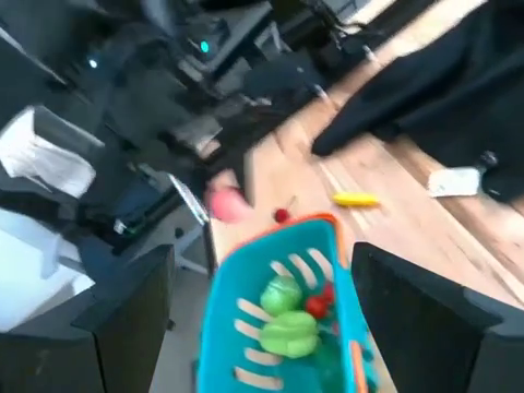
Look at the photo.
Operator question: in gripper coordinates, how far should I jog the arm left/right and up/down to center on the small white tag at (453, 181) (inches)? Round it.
10 in to the right, then 3 in down
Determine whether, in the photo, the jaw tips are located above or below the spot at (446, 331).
above
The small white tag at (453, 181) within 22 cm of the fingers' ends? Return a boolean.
false
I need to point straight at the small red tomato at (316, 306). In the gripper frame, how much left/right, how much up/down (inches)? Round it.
3 in to the right, then 8 in down
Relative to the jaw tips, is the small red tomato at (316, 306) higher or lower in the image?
lower
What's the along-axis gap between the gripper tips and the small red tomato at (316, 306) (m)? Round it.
0.24 m
